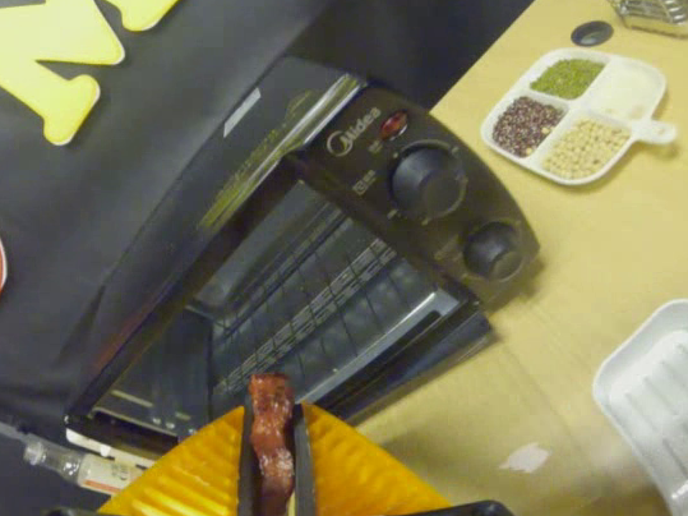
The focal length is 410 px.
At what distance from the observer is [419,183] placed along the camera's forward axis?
0.640 feet

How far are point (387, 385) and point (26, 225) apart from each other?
57.8 centimetres

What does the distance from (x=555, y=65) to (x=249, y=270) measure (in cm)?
44.5

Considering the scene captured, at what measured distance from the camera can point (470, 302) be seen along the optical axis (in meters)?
0.275

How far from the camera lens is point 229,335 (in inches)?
17.08

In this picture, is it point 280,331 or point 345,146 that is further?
point 280,331

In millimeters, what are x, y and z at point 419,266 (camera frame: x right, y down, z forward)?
(46, 6, 245)

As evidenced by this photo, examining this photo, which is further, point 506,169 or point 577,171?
point 506,169

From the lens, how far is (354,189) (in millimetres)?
198

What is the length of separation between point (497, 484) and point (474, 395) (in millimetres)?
81

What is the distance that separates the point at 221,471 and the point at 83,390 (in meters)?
0.215

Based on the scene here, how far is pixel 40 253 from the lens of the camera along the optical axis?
516 millimetres

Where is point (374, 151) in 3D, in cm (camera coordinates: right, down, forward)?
(1.6, -5.7, 18.8)

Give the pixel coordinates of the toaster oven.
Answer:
[341, 217]

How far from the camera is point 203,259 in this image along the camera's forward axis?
201mm

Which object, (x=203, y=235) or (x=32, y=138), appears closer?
(x=203, y=235)

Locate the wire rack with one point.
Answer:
(327,293)

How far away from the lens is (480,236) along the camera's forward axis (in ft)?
0.771

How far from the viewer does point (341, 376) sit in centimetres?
30.3
